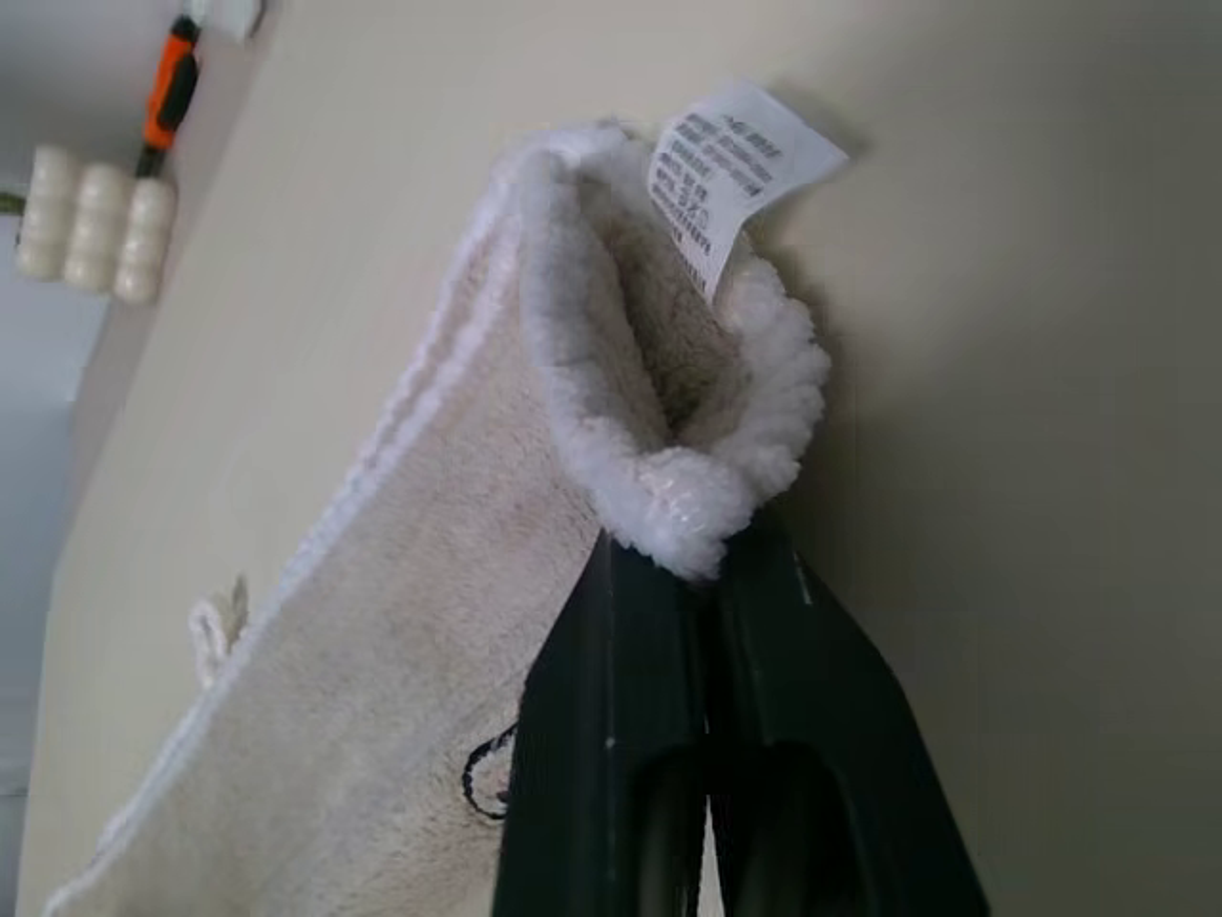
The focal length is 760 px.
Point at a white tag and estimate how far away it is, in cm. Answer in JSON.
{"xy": [736, 169], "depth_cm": 10.1}
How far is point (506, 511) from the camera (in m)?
0.124
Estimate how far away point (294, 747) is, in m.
0.181
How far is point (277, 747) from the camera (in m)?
0.186
